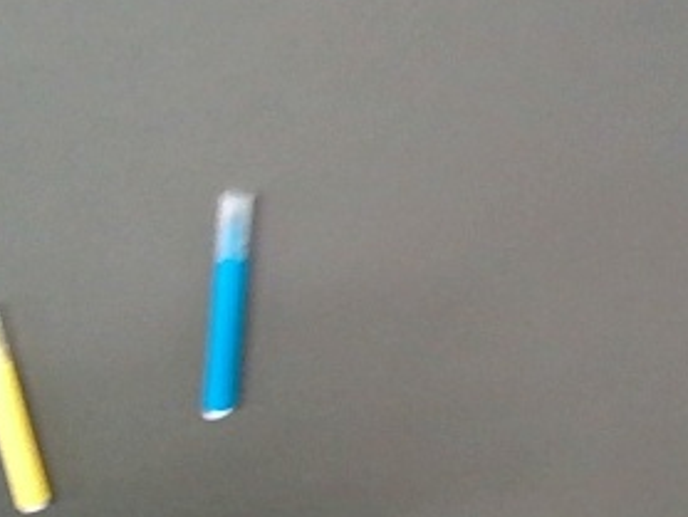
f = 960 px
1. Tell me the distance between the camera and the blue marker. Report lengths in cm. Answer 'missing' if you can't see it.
55.1 cm
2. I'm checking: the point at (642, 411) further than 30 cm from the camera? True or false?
True
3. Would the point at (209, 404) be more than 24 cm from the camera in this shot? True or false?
True
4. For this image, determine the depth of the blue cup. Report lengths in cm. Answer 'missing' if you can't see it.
missing
